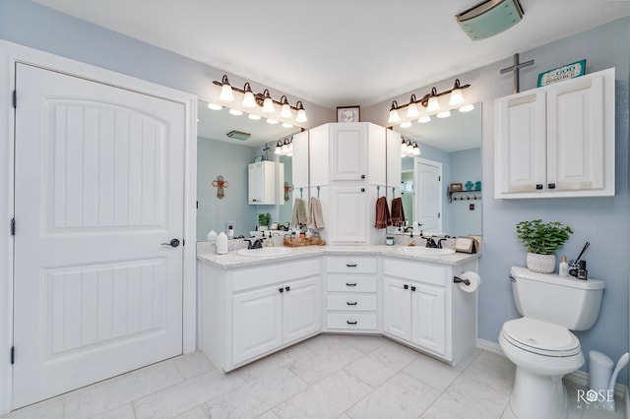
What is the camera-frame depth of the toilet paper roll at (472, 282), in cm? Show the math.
Edge pixels: (457, 283), (479, 283)
Physical size across the line of sight ≈ 16.9 cm
Apparent size = 479 − 457 = 22 px
Focal length ≈ 270 px
Distance = focal length × physical size / apparent size = 270 × 16.9 / 22 = 207.4 cm
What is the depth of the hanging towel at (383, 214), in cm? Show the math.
Edge pixels: (383, 196), (383, 228)
Physical size across the line of sight ≈ 33.4 cm
Apparent size = 228 − 196 = 32 px
Distance = focal length × physical size / apparent size = 270 × 33.4 / 32 = 281.8 cm
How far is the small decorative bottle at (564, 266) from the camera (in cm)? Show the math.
Edge pixels: (564, 255), (563, 276)
Physical size across the line of sight ≈ 14.6 cm
Apparent size = √((564 − 563)² + (276 − 255)²) = 21 px
Distance = focal length × physical size / apparent size = 270 × 14.6 / 21 = 187.7 cm
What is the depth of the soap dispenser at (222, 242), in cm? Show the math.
Edge pixels: (222, 231), (222, 254)
Physical size across the line of sight ≈ 18.9 cm
Apparent size = 254 − 231 = 23 px
Distance = focal length × physical size / apparent size = 270 × 18.9 / 23 = 221.9 cm
